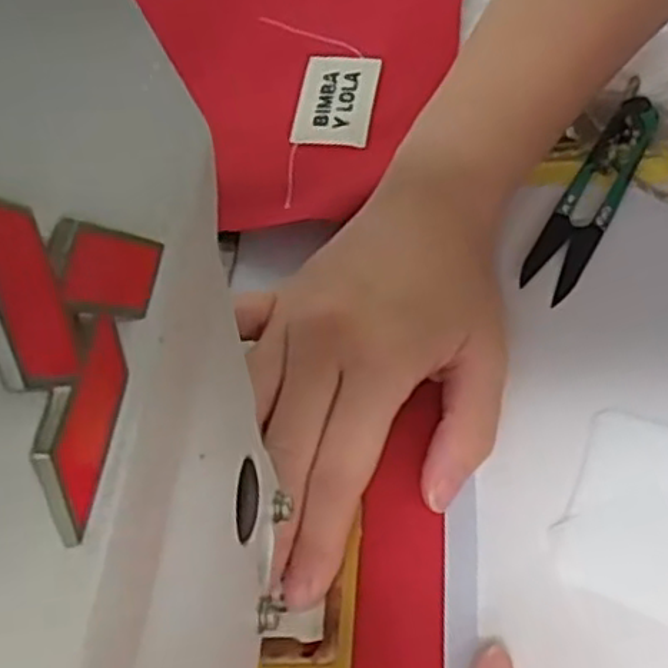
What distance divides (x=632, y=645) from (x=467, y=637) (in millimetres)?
50

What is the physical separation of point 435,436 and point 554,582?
58mm

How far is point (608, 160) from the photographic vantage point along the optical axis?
1.133 feet

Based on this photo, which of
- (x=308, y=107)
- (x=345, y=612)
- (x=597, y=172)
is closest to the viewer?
(x=345, y=612)

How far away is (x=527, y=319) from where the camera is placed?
1.037 feet

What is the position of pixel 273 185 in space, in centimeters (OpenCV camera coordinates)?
(-2.5, -6.3, 35.8)

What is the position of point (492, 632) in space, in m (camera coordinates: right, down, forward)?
(0.049, 0.090, 0.263)

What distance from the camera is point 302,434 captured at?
0.878 ft

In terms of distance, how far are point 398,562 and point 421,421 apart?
44 millimetres

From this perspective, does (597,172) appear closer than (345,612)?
No

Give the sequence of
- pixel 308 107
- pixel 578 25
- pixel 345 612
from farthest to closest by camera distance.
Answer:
pixel 308 107 → pixel 578 25 → pixel 345 612

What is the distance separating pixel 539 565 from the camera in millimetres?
271

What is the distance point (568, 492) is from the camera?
0.280m

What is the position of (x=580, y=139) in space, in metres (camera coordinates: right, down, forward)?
(0.108, -0.085, 0.356)

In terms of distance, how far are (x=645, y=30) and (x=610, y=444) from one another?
16.9 centimetres

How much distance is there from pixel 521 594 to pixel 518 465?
0.133 feet

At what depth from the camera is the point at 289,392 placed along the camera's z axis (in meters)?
0.273

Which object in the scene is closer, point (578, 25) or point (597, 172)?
point (578, 25)

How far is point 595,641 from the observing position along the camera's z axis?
0.846 feet

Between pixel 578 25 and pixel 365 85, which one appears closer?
pixel 578 25

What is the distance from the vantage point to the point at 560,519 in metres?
0.277

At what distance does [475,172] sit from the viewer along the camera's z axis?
1.031 feet
